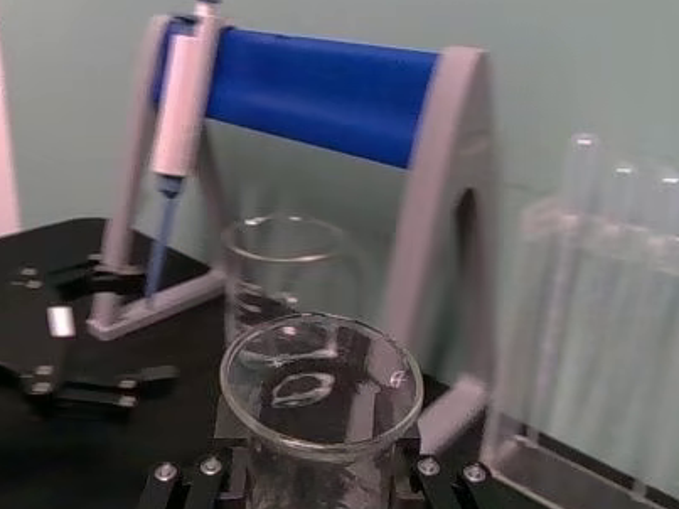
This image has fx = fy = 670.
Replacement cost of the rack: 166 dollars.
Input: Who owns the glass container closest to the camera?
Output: The photo doesn't show who owns it, so I can't tell.
Input: depth from camera for the point at [44, 218]
A rough figure will do.
Output: 0.98 m.
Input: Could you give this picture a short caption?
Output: Robot gripper holding glassware at a lab bench
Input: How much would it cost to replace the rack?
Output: Replacing the rack would cost 166 dollars.
Input: Next: depth of the pipette at pixel [174, 123] minus depth of the point at [270, 492]. A rough figure will do.
Output: 0.33 m.
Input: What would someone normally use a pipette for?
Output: A pipette is normally used to draw up and dispense small, measured amounts of liquid.
Input: The point at [339, 410] is it farther from camera than the point at [662, 230]? True or false?
Output: False.
